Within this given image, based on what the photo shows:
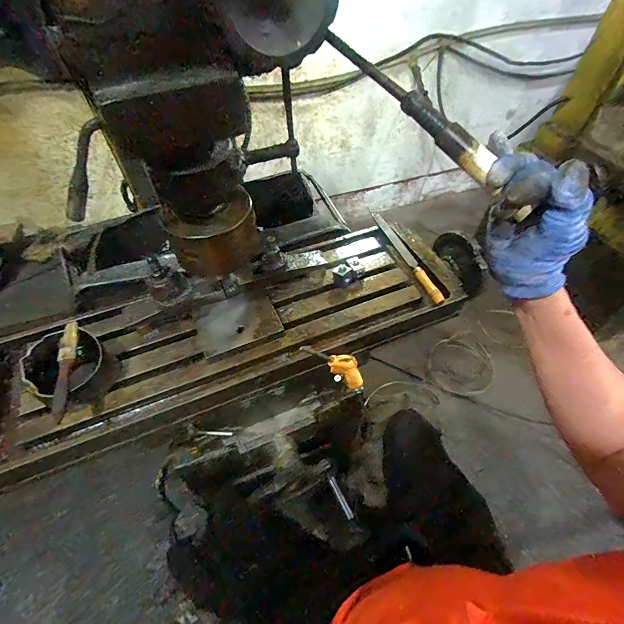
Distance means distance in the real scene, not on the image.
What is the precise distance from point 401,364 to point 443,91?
4.440 ft

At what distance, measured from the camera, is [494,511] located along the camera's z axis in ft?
4.120

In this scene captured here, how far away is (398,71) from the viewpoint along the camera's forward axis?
1.518 metres

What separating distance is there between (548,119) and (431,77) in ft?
1.782

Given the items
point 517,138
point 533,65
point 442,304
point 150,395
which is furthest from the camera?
point 533,65

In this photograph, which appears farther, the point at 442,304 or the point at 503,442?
the point at 503,442

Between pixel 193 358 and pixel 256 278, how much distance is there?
16.6 cm

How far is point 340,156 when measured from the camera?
1800 millimetres

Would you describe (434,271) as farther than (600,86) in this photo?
No

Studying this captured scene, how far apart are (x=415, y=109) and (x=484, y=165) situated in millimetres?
89

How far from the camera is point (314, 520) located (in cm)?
69.6

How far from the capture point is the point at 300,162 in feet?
5.492

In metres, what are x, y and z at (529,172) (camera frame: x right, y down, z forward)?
(0.178, -0.114, 0.280)

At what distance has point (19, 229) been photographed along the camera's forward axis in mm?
1305

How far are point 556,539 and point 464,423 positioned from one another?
450mm

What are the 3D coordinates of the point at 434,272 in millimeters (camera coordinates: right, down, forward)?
(232, -75, 652)

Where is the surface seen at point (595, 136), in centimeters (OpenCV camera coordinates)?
(86.0, -53.3, 104.2)

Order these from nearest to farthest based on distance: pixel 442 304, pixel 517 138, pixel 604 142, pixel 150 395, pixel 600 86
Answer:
1. pixel 150 395
2. pixel 442 304
3. pixel 604 142
4. pixel 600 86
5. pixel 517 138

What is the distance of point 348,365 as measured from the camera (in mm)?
567

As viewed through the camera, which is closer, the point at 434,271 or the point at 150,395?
the point at 150,395

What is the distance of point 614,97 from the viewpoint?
4.036ft

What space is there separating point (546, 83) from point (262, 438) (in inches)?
92.36

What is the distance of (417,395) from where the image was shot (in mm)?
1350
